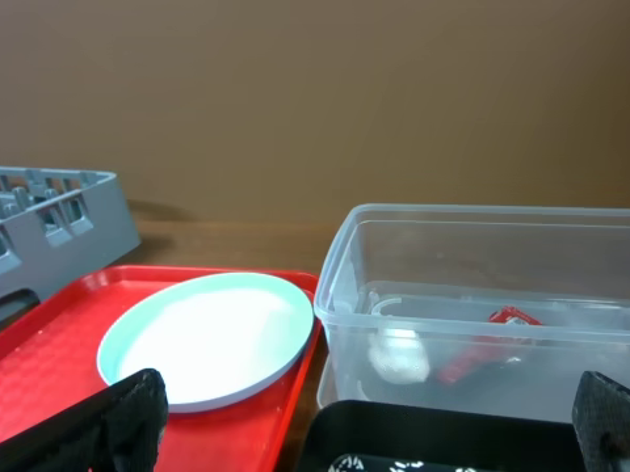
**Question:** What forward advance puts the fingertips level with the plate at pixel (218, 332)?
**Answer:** 25.3 cm.

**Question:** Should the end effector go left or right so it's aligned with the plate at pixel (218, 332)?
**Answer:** Left.

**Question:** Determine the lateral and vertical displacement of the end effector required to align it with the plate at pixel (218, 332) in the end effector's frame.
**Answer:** 14.5 cm left; 17.9 cm down.

